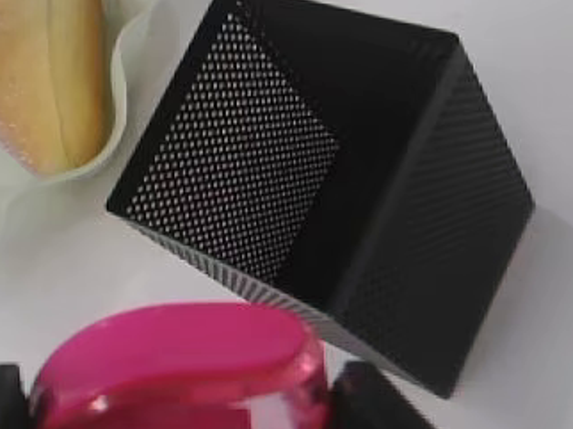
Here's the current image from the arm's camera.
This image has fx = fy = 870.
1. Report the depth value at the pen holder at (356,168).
31.6 centimeters
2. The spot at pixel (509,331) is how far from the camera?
28.7 centimeters
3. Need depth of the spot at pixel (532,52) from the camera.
31.8 centimeters
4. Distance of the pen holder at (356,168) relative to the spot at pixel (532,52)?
7.3 centimeters
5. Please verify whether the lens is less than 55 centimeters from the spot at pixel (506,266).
yes
